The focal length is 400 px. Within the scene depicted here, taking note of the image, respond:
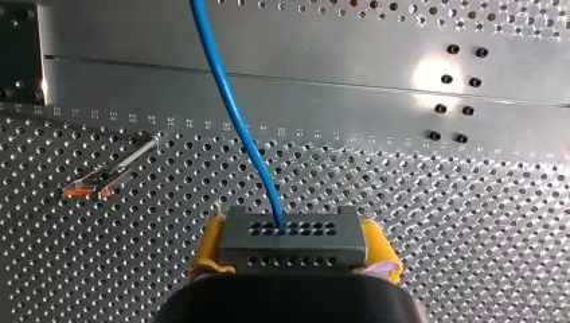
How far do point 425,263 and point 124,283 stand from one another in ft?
1.204

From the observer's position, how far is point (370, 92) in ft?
1.406

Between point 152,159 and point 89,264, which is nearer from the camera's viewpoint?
point 152,159

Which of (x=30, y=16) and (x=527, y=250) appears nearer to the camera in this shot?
(x=30, y=16)

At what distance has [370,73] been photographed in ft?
1.387

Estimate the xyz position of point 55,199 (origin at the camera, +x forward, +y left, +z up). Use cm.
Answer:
(46.2, 26.2, -3.1)

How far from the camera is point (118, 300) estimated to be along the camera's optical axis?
0.504 meters

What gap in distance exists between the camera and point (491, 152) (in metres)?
0.450

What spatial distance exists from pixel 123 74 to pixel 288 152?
0.627 feet

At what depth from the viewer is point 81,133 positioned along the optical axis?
43.9 cm

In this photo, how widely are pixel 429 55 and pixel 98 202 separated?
396 millimetres

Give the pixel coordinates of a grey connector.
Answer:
(293, 233)

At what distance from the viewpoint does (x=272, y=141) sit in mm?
448

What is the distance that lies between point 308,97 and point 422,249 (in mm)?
229

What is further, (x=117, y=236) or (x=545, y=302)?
(x=545, y=302)

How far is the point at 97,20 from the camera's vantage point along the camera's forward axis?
0.405m

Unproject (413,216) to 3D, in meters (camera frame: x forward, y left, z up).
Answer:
(0.474, -0.148, -0.050)

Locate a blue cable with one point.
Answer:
(231, 106)

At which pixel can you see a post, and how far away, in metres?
[110,174], 0.324 metres

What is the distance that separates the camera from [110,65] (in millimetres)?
419
